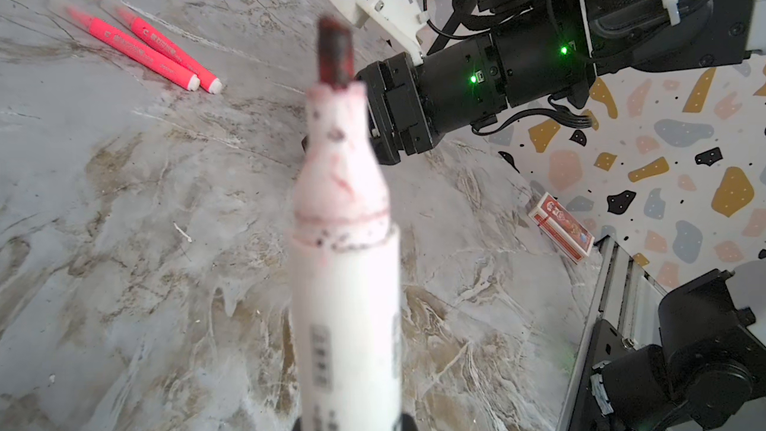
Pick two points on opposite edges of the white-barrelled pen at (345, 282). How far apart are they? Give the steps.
Actual span ≈ 1.4 cm
Edges: (291, 284), (398, 281)
Span in the image = sqrt((398 - 291)^2 + (284 - 281)^2) = 107 px
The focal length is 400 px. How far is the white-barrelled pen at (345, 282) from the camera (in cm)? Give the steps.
Depth = focal length * actual span / span in the image = 400 * 1.4 / 107 = 5.2 cm
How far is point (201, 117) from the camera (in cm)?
36.5
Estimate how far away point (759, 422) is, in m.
0.520
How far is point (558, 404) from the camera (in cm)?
37.1
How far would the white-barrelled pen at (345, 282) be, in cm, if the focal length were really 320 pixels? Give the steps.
Depth = focal length * actual span / span in the image = 320 * 1.4 / 107 = 4.2 cm
